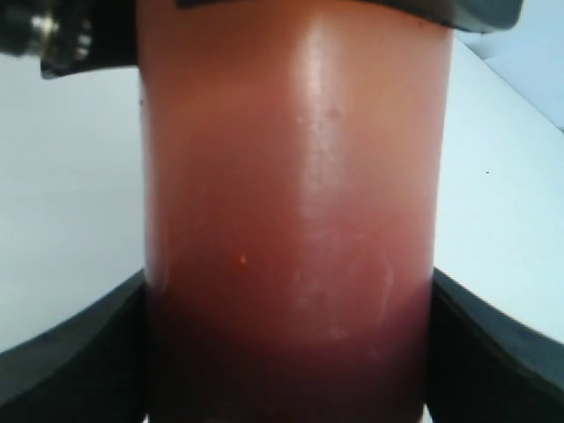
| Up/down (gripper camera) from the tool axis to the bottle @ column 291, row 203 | up |
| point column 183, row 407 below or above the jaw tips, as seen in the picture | below |
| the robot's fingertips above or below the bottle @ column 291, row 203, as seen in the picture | below |
